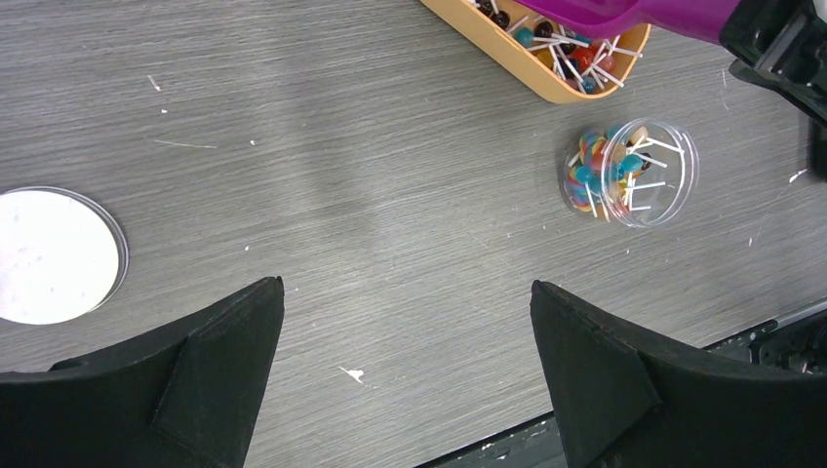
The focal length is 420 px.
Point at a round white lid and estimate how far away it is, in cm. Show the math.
Location: (59, 248)
Edge pixels: (59, 194), (59, 322)
Apparent size = 322 - 194 = 128 px
True size ≈ 7.9 cm
Depth = focal length * true size / apparent size = 420 * 7.9 / 128 = 25.9 cm
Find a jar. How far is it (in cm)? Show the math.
Location: (630, 173)
Edge pixels: (620, 223), (639, 119)
Apparent size = sqrt((639 - 620)^2 + (223 - 119)^2) = 106 px
True size ≈ 8.4 cm
Depth = focal length * true size / apparent size = 420 * 8.4 / 106 = 33.3 cm
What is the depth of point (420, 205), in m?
0.33
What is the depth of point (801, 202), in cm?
45.2
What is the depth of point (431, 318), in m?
0.34
